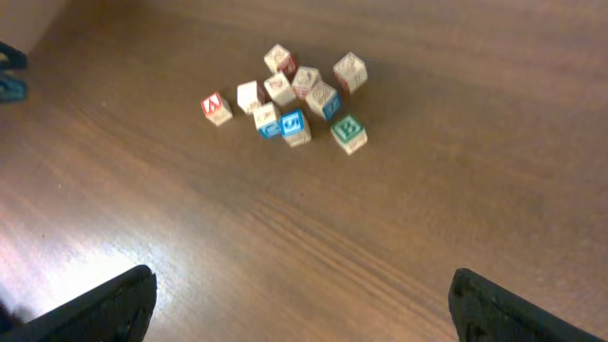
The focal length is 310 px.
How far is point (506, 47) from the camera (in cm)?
36.7
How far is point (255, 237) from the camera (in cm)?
39.0
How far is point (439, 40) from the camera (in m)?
0.400
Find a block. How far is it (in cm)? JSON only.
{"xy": [349, 133], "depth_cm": 36.2}
